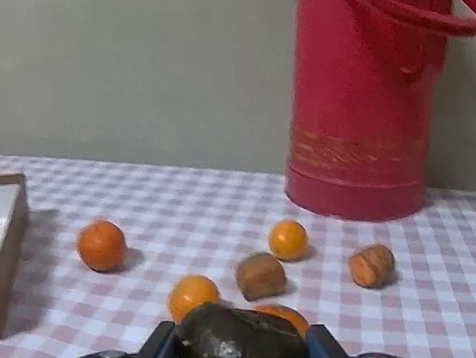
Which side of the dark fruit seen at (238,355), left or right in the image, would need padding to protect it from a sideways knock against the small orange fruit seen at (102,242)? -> left
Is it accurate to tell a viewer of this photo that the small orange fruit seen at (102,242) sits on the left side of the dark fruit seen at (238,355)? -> yes
